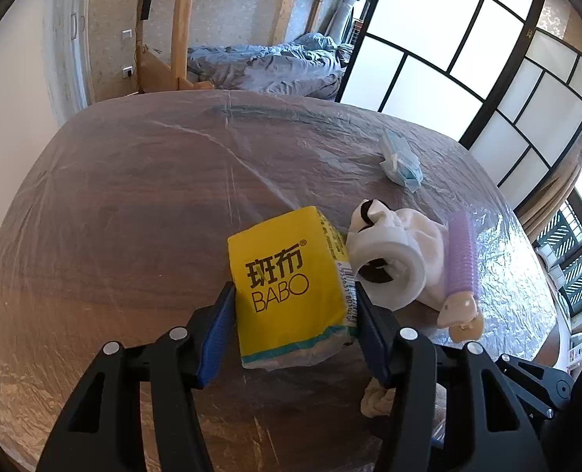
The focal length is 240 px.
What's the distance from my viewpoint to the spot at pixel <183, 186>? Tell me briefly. About 6.5 in.
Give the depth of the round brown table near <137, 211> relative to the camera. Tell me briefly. About 5.7 in.
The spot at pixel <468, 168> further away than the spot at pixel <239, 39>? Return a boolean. false
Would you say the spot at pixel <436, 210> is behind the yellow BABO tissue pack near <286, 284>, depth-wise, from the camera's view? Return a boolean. true
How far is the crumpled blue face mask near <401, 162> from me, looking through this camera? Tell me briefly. Depth: 7.8 in.
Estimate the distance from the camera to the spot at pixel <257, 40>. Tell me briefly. 82.4 in from the camera.
